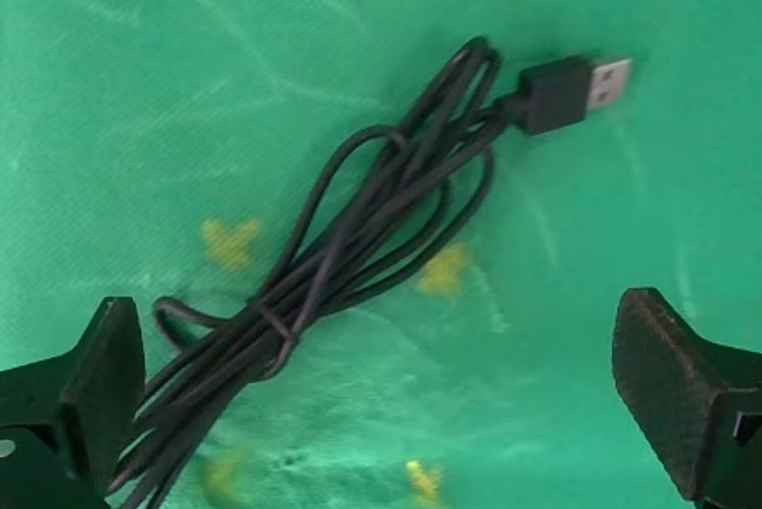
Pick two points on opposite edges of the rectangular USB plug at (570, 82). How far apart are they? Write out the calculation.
Actual size ≈ 1.6 cm
Endpoints: (564, 59), (582, 120)
Apparent size = sqrt((582 - 564)^2 + (120 - 59)^2) = 64 px
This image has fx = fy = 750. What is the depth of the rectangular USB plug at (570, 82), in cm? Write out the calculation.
Distance = focal length * actual size / apparent size = 750 * 1.6 / 64 = 18.8 cm
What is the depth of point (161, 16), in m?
0.173
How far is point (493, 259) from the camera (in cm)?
19.7
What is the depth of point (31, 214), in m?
0.176
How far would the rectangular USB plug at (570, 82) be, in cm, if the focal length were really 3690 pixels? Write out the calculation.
Distance = focal length * actual size / apparent size = 3690 * 1.6 / 64 = 92.2 cm
